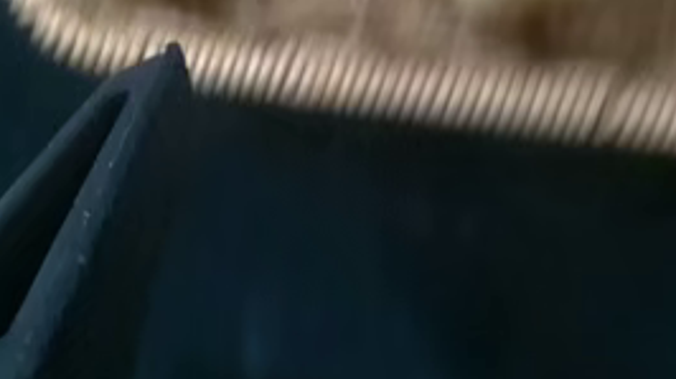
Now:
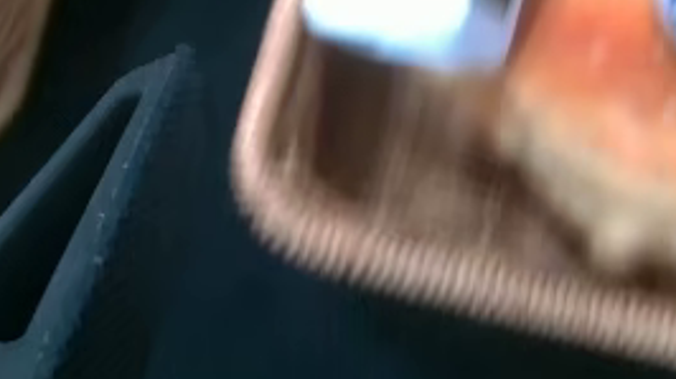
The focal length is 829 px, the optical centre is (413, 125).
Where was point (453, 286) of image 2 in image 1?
[249, 75]
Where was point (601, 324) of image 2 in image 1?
[416, 95]
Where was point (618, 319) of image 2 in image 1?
[436, 87]
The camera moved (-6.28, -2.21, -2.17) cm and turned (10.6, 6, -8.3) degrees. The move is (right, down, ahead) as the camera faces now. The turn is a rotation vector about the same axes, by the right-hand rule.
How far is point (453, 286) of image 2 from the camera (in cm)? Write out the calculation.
Match in image 1: (249, 75)
Lens distortion: small
Without the rotation = (249, 75) rotated by (-10.6, -6, 8.3) degrees = (154, 199)
Shift in x = 154 − 453 = -299 px
Pixels from centre = 154 − 413 = -259 px
Depth = (focal length × move right − pixels from centre × move ahead) / shift = (829 × (-6.28) − (-259) × (-2.17)) / (-299) = (-5206.12 − 562.03) / (-299) = -5768.15 / (-299) = 19.3 cm
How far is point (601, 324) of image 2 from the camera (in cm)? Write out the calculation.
Match in image 1: (416, 95)
Lens distortion: small
Without the rotation = (416, 95) rotated by (-10.6, -6, 8.3) degrees = (322, 244)
Shift in x = 322 − 601 = -279 px
Pixels from centre = 322 − 413 = -91 px
Depth = (focal length × move right − pixels from centre × move ahead) / shift = (829 × (-6.28) − (-91) × (-2.17)) / (-279) = (-5206.12 − 197.47) / (-279) = -5403.59 / (-279) = 19.4 cm
